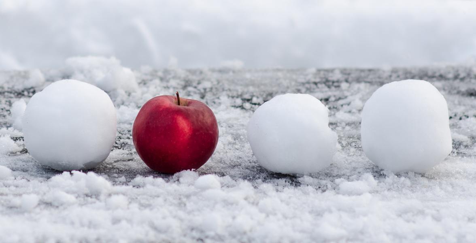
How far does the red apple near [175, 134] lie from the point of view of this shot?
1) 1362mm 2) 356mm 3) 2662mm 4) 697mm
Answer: 4
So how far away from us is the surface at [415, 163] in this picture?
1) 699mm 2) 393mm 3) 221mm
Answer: 1
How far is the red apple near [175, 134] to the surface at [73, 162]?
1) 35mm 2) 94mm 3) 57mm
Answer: 2
